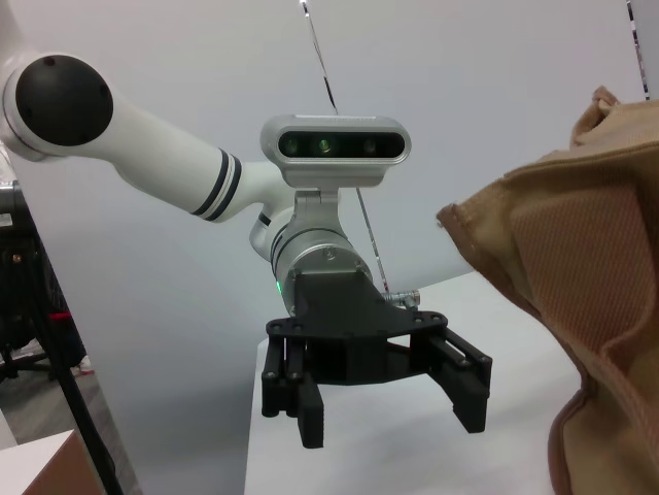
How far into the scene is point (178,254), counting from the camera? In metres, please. approx. 0.816 m
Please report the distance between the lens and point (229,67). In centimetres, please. approx. 79.6 cm
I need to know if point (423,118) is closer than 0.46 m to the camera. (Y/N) N
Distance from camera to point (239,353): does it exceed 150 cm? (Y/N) N
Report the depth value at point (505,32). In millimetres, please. approx. 815 mm
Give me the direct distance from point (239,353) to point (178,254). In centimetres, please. approx. 15.7 cm
